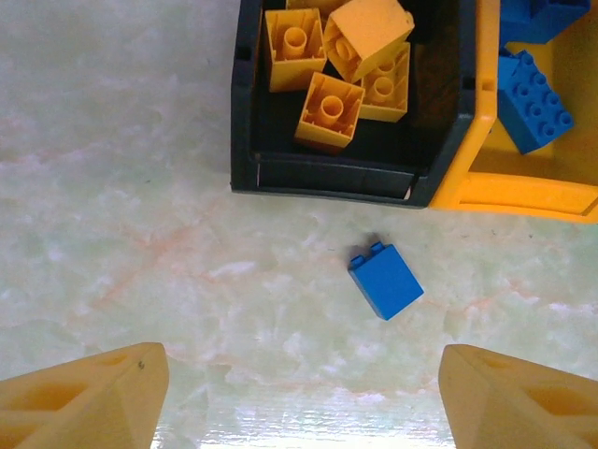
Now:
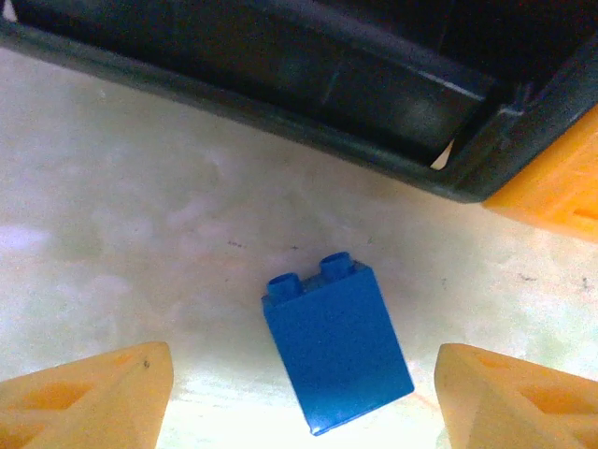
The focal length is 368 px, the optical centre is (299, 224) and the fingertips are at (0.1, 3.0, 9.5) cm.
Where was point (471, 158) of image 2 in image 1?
[416, 194]
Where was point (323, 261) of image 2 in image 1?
[371, 247]
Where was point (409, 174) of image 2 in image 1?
[396, 203]
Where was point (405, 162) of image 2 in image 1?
[393, 199]
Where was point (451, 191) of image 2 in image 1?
[414, 206]
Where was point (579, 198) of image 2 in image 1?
[460, 197]
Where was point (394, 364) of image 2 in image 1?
[412, 282]
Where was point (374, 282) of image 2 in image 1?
[395, 251]
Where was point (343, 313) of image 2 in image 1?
[385, 265]
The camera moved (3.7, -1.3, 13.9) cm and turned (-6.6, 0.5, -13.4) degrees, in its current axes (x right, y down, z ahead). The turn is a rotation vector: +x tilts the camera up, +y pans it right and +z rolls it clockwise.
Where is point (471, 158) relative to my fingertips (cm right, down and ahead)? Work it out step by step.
Match in image 1: (416, 194)
Lens distortion: small
With the camera's turn undone = (416, 194) rotated by (6.6, -0.5, 13.4) degrees = (423, 179)
Shift in x = 423 - 471 = -48 px
Pixels from centre = 423 - 299 = 124 px
Depth = (focal length × move right - pixels from centre × move ahead) / shift = (368 × 3.7 - 124 × 13.9) / (-48) = (1361.6 - 1723.6) / (-48) = -362 / (-48) = 7.5 cm
Right of the camera = (x - centre x) × depth / focal length = (471 - 299) × 7.5 / 368 = 3.5 cm
Down from the camera = (y - centre y) × depth / focal length = (158 - 224) × 7.5 / 368 = -1.3 cm
From the fingertips = (right, down, depth) - fingertips = (3.5, -1.3, 7.5) - (0.1, 3.0, 9.5) = (3.4, -4.3, -2.0) cm
Between the fingers? no
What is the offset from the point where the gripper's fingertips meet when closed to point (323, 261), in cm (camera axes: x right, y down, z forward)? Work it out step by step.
Match in image 1: (371, 247)
Lens distortion: small
With the camera's turn undone = (371, 247) rotated by (6.6, -0.5, 13.4) degrees = (365, 221)
Shift in x = 365 - 323 = 42 px
Pixels from centre = 365 - 299 = 66 px
Depth = (focal length × move right - pixels from centre × move ahead) / shift = (368 × 3.7 - 66 × 13.9) / 42 = (1361.6 - 917.4) / 42 = 444.2 / 42 = 10.6 cm
Right of the camera = (x - centre x) × depth / focal length = (323 - 299) × 10.6 / 368 = 0.7 cm
Down from the camera = (y - centre y) × depth / focal length = (261 - 224) × 10.6 / 368 = 1.1 cm
From the fingertips = (right, down, depth) - fingertips = (0.7, 1.1, 10.6) - (0.1, 3.0, 9.5) = (0.6, -1.9, 1.1) cm
Between the fingers? no
